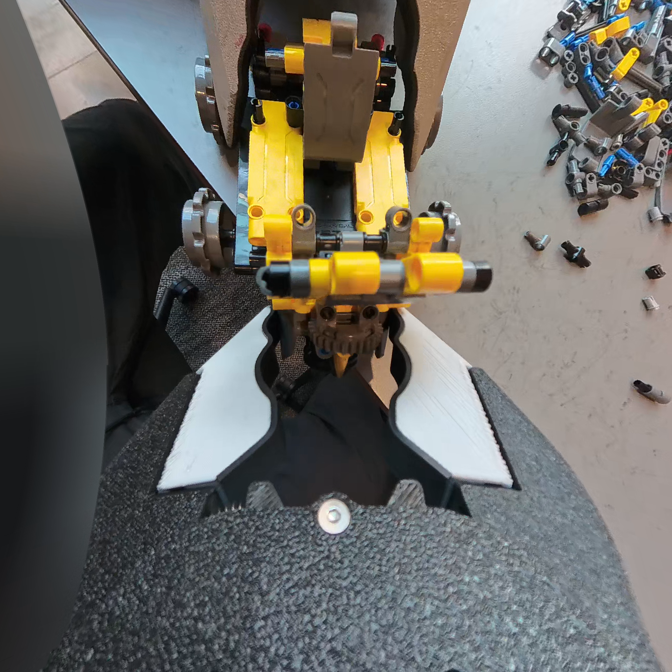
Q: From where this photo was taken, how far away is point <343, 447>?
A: That's 14.0 inches.
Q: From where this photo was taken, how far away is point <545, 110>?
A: That's 7.8 inches.
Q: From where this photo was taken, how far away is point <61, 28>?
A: That's 30.9 inches.
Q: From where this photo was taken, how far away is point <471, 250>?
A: That's 7.4 inches.
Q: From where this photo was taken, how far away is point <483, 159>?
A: That's 7.5 inches.
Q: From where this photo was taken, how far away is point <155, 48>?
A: That's 6.6 inches.
